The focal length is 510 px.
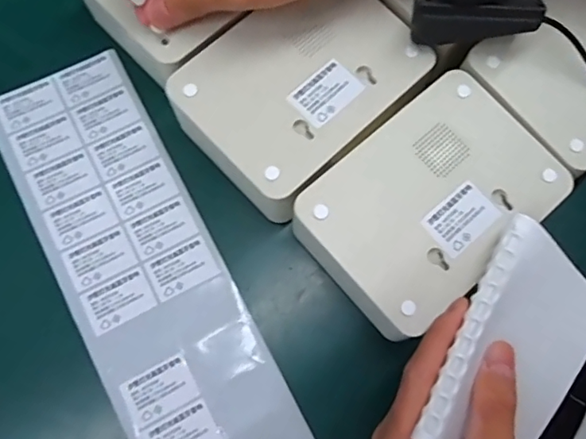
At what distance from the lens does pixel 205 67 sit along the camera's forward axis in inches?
12.13

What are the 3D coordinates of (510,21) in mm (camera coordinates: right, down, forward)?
(122, -112, 280)

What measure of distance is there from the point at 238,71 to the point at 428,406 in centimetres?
21.3

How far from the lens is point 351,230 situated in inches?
11.27

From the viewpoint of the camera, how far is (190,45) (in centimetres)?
31.3

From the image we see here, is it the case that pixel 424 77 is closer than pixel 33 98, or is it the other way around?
pixel 424 77

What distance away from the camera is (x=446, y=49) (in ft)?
1.001

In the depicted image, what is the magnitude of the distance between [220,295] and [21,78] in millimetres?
207

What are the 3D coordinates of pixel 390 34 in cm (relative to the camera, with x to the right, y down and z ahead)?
(6.1, -11.6, 31.5)

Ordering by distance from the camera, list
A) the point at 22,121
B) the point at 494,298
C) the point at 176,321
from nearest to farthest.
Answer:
the point at 494,298, the point at 176,321, the point at 22,121

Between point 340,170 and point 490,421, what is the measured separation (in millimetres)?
152

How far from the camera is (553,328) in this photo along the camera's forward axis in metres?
0.282

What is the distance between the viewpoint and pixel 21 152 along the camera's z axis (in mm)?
353

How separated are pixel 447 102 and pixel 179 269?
197mm

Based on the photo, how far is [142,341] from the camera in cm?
32.2

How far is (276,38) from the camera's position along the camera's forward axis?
314mm

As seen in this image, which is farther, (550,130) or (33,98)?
(33,98)

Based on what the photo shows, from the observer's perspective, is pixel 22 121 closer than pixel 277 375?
No

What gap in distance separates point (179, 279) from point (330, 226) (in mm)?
109

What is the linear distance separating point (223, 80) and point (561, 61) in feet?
0.695

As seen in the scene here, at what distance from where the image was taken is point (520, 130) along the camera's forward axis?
0.299m

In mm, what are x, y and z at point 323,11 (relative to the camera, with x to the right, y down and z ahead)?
(19, -130, 316)

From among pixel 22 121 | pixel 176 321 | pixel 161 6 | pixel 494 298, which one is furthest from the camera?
pixel 22 121
